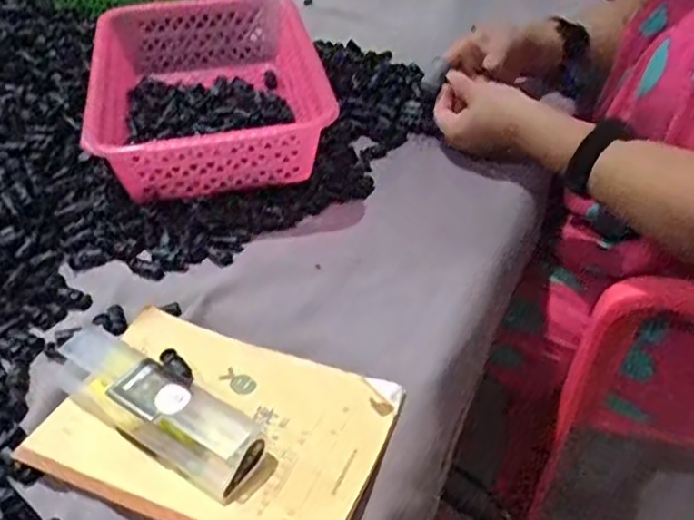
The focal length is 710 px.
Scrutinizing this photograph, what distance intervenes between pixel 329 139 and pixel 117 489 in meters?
0.383

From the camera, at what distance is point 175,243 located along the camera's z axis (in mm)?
590

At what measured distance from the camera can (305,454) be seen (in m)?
0.443

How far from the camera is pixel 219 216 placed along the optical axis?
0.614 metres

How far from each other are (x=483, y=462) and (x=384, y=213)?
0.408 meters

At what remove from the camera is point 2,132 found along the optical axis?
2.060ft

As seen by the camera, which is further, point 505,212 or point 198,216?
point 505,212

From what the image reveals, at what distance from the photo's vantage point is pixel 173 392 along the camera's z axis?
43.7cm

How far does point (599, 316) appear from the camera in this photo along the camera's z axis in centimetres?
68.2

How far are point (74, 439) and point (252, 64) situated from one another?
0.496 m

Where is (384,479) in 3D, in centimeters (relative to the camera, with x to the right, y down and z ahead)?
(2.3, 13.4, 43.6)

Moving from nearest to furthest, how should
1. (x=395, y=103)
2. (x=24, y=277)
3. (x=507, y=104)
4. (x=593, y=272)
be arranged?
(x=24, y=277)
(x=507, y=104)
(x=593, y=272)
(x=395, y=103)

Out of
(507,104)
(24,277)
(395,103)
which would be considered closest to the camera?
(24,277)

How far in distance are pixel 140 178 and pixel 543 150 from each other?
36.0cm

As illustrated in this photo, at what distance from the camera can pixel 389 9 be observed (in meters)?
1.126

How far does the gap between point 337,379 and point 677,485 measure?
0.548 m

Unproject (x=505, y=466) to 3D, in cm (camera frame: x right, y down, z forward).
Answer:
(19.1, 24.9, 86.9)

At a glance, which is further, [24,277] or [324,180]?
[324,180]

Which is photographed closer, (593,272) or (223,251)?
(223,251)

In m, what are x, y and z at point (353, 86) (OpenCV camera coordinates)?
(0.007, -0.191, 0.778)

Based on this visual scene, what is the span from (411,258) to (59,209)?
30.0cm

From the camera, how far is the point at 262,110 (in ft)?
2.317

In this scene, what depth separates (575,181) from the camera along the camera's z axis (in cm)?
67.3
